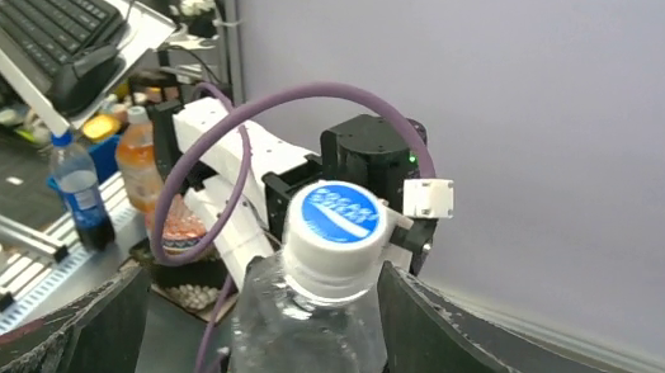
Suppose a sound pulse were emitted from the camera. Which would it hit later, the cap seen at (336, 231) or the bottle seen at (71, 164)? the bottle
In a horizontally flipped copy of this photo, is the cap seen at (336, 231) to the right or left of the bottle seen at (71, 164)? left
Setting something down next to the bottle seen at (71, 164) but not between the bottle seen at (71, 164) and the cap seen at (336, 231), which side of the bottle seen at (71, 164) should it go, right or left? left
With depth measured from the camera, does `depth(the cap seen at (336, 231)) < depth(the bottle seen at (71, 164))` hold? yes
